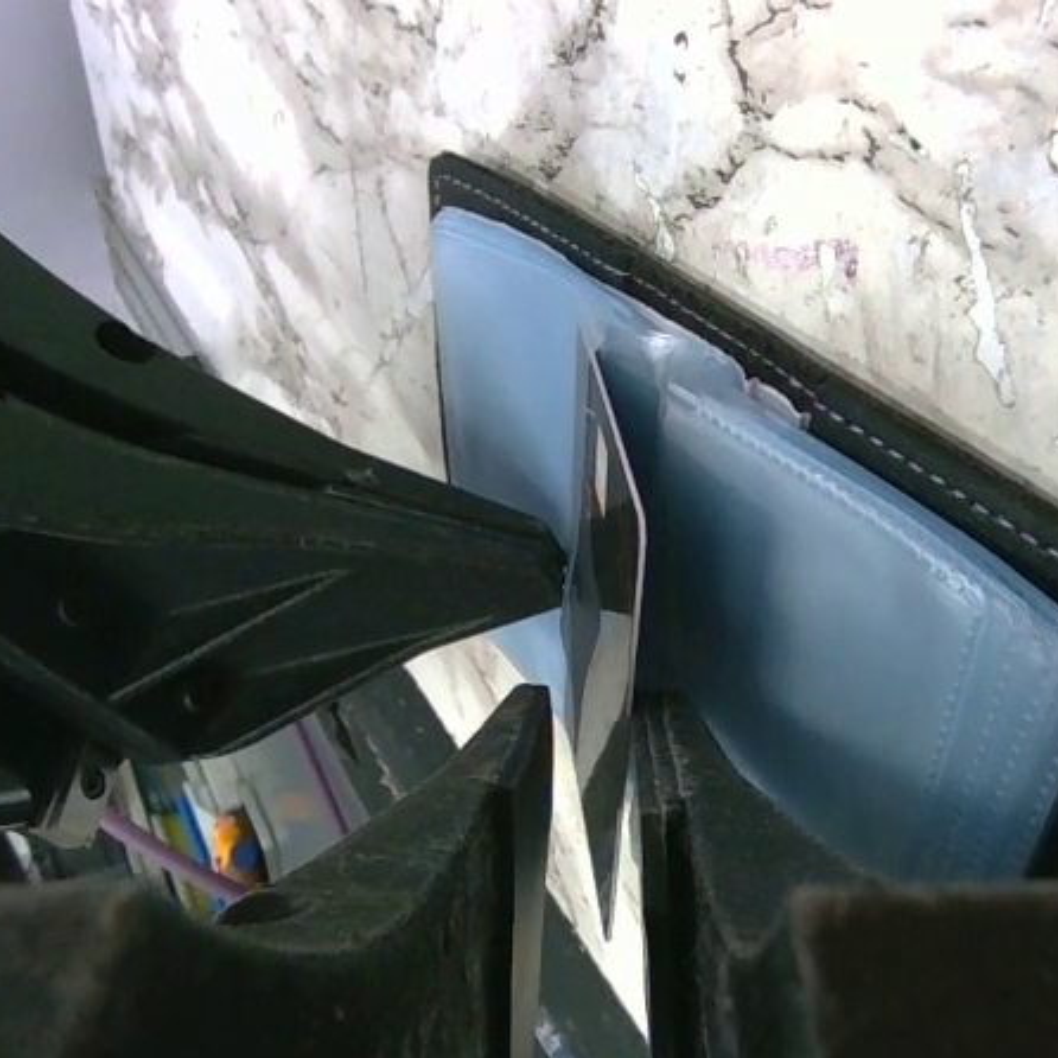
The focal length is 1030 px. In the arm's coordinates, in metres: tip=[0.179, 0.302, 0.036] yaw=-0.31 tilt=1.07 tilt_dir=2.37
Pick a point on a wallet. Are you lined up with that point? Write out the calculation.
Wallet: at (988, 698)
Going straight down, the gripper lands at: (728, 656)
Offset right in the picture ~ 0.054 m
Offset up in the picture ~ 0.027 m, ignoring height (the point only appears below the landing spot because of the viewpoint)
Picture right, in the arm's axes = (cos(yaw), sin(yaw)) = (cos(-0.31), sin(-0.31)) = (0.952, -0.305)
Picture up, in the arm's axes = (-sin(yaw), cos(yaw)) = (0.305, 0.952)
Move = offset right * picture right + offset up * picture up = 0.054 * (0.952, -0.305) + 0.027 * (0.305, 0.952) = (0.060, 0.009) m
Target = tip + move = (0.179, 0.302) + (0.060, 0.009) = (0.239, 0.311) m
Length of the move = sqrt(0.060**2 + 0.009**2) = 0.061 m
Lined up (within 0.02 m)? 0.061 >= 0.02, so no
